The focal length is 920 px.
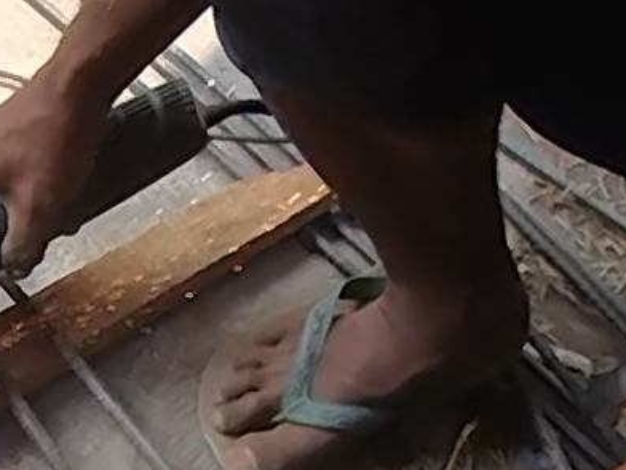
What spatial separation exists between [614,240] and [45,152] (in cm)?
56.0

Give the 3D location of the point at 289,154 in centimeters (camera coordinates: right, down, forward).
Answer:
(-2.2, -7.1, 82.1)

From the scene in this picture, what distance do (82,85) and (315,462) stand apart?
29.1 centimetres

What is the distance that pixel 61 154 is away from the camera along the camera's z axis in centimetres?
52.9

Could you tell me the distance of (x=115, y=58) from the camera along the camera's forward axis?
52.8 centimetres

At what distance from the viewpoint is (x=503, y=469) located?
0.679m

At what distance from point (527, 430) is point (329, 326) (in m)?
0.176

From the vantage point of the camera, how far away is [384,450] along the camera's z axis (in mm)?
650

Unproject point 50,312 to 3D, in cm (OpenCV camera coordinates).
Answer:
(-17.7, 5.2, 60.1)

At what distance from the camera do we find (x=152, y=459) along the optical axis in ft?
1.880

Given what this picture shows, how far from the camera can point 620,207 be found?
3.039ft

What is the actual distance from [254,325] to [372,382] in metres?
0.120

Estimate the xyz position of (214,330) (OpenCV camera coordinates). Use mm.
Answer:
(-75, 72, 693)

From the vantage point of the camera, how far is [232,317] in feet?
2.315

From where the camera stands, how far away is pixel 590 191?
3.025 feet

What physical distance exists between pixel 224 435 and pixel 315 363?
0.079m

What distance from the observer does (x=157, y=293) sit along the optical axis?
0.655m

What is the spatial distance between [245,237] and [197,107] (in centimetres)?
13.4
